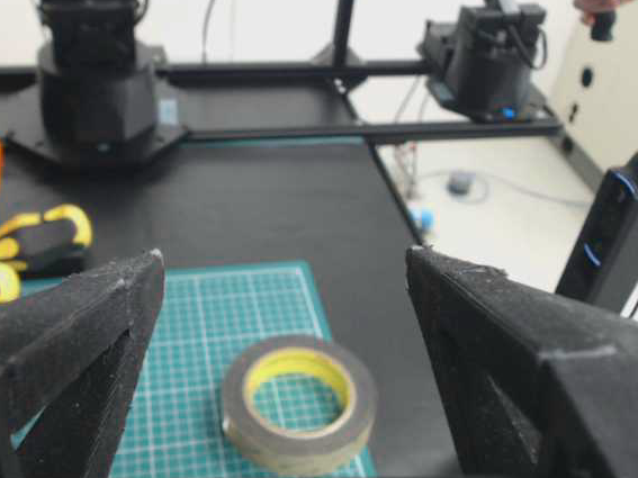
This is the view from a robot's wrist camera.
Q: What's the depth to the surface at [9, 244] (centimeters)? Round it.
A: Approximately 41cm.
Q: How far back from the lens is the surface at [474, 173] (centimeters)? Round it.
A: That's 225cm.
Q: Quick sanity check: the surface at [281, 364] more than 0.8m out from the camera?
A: No.
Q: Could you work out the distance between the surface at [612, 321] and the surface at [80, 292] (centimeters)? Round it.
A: Best guess: 9cm.
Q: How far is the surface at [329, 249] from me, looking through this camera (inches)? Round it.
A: It's about 29in away.
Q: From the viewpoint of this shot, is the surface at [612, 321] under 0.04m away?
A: No.
